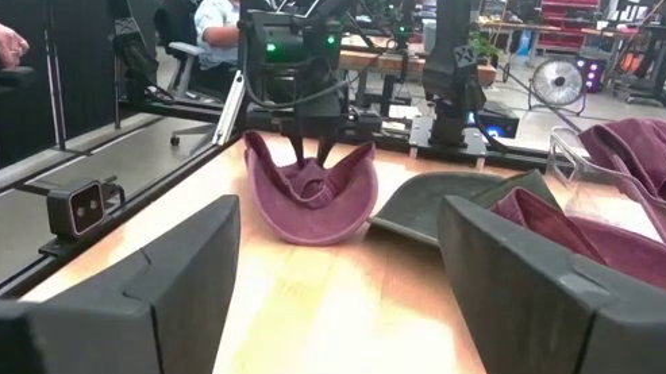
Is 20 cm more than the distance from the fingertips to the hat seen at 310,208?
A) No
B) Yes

A

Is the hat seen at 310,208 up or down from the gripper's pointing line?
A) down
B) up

A

